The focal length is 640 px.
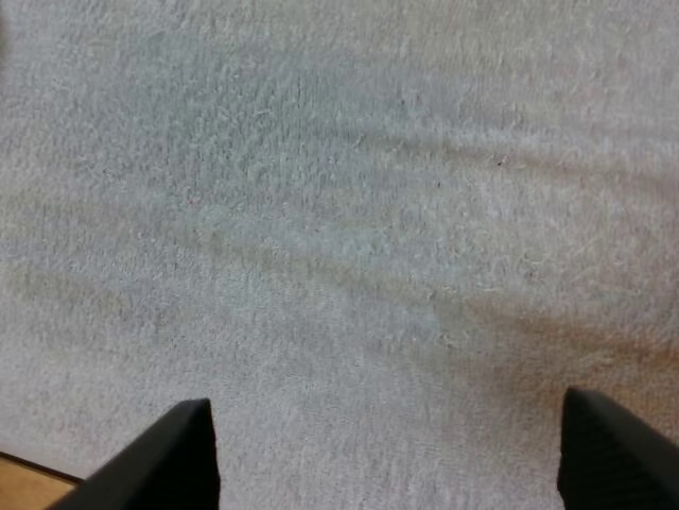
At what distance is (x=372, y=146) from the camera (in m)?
0.316

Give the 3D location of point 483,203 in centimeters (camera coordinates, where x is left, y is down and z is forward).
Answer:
(-6.2, -2.8, 29.7)

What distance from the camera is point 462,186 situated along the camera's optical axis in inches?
11.83

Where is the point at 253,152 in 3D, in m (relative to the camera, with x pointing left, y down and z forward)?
(0.049, -0.059, 0.338)

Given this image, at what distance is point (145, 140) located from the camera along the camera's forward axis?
0.362 meters

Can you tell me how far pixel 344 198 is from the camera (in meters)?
0.320

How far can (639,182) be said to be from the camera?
0.275 meters

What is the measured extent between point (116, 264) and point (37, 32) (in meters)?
0.152

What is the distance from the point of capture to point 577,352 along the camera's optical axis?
0.278 metres

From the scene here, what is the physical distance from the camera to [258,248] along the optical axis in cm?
33.5

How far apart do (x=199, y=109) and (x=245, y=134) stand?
0.032 metres

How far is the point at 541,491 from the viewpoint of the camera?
11.03 inches

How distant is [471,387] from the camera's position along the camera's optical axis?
29.3 centimetres

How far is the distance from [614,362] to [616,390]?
11mm

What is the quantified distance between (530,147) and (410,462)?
0.154 metres

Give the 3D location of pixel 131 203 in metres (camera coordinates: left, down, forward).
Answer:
(0.121, -0.035, 0.365)

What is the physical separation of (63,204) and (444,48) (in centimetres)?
23.5

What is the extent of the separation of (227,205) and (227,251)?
0.95 inches

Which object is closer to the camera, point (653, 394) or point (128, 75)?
point (653, 394)
